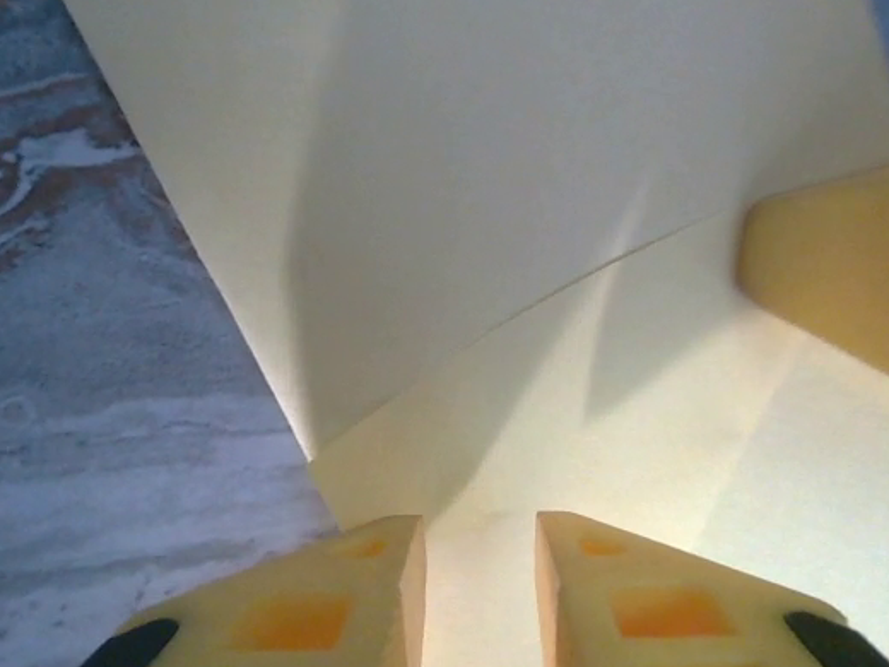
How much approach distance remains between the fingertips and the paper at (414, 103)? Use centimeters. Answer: 1.9 cm
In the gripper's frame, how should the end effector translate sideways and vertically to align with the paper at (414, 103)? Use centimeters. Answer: left: 0.8 cm, up: 5.7 cm
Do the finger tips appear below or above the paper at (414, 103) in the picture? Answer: below
